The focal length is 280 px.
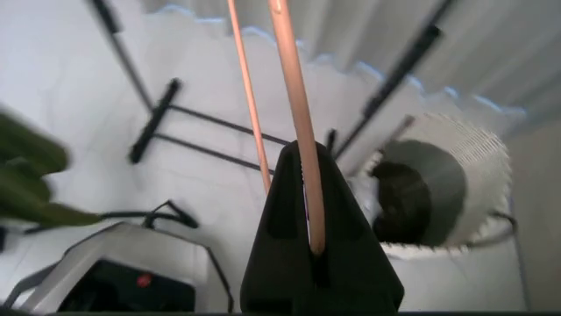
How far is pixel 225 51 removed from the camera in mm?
1336

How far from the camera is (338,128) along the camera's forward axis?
1.277 m

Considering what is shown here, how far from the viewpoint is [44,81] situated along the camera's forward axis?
1.143 meters

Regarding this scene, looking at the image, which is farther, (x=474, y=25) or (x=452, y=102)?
(x=452, y=102)

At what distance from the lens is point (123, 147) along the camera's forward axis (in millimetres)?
1096

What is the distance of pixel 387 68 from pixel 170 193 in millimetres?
1160

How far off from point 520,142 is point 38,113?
214.8 centimetres

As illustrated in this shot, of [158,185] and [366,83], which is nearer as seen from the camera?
[158,185]

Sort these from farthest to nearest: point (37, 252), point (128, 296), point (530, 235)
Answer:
point (530, 235) → point (37, 252) → point (128, 296)

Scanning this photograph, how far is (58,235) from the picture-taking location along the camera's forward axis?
0.935 meters

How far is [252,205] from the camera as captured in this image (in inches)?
43.22

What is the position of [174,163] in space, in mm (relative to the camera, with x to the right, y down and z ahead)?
(-404, 19, 1110)

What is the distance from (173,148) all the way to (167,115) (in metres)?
0.155

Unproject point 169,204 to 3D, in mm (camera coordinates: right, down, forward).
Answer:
(-400, 171, 1044)

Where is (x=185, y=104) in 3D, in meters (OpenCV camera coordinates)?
(-0.395, -0.231, 1.208)

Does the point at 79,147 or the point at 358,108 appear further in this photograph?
the point at 358,108

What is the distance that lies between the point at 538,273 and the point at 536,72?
841 millimetres

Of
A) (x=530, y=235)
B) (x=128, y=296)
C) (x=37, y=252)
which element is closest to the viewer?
(x=128, y=296)

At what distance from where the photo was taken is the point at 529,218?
1.188 meters

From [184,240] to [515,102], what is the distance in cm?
165.5

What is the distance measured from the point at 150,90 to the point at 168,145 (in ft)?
0.868

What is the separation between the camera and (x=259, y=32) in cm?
139.4

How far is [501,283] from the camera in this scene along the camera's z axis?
1.110 meters
